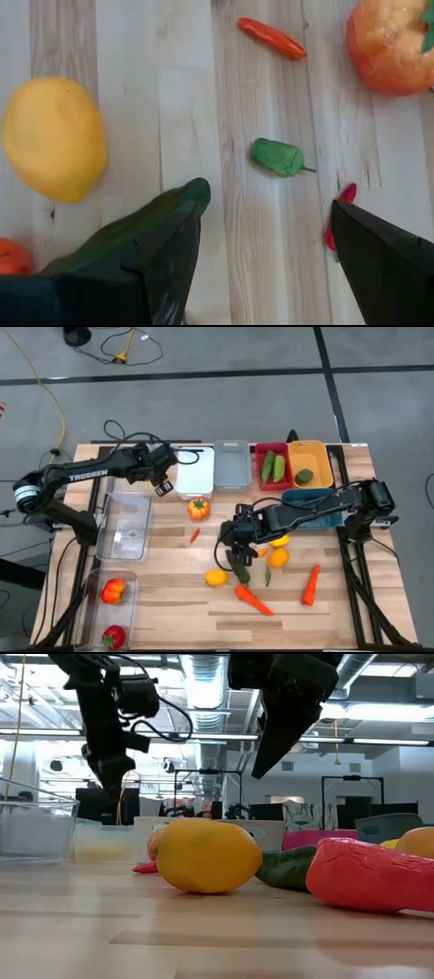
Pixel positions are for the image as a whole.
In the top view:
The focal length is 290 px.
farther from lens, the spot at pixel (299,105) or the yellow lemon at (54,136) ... the spot at pixel (299,105)
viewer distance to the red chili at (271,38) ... 0.23 m
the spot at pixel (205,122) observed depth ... 0.23 m
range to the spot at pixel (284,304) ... 0.22 m
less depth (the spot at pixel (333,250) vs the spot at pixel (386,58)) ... the spot at pixel (386,58)
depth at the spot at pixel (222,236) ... 0.22 m
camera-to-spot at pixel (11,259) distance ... 0.19 m
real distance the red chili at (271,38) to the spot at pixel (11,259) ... 0.23 m
